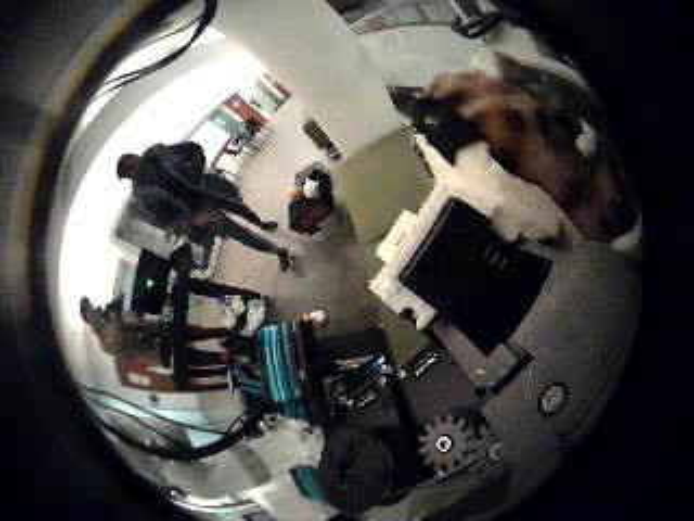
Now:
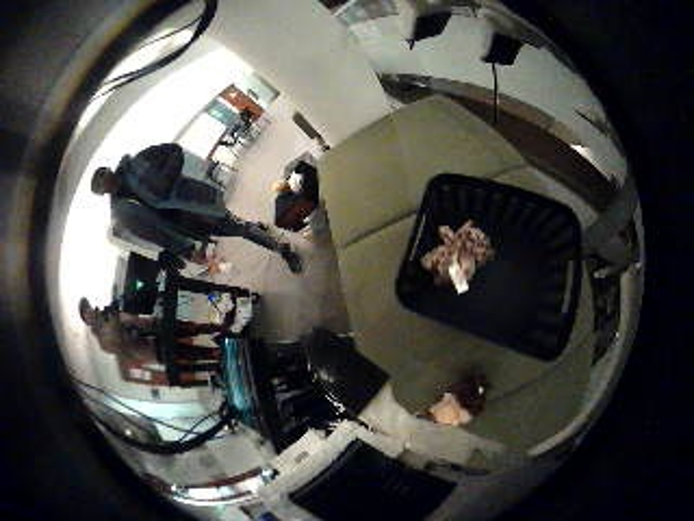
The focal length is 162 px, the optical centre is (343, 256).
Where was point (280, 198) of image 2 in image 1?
[294, 204]
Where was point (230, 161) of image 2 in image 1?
[235, 170]
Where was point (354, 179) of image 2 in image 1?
[374, 185]
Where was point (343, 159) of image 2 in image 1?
[361, 166]
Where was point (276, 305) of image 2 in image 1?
[289, 307]
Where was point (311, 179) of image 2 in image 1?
[325, 186]
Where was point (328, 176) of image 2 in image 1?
[346, 182]
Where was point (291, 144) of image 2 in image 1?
[294, 156]
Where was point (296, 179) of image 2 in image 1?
[310, 185]
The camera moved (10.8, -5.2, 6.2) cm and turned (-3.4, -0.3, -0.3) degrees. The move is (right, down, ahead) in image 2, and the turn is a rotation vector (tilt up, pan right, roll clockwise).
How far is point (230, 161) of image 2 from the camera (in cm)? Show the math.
Same point in image 1: (235, 170)
Lens distortion: too large to triangulate
Depth ≈ 449.9 cm
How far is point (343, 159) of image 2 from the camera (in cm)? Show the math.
Same point in image 1: (361, 166)
Lens distortion: too large to triangulate
Depth ≈ 71.5 cm
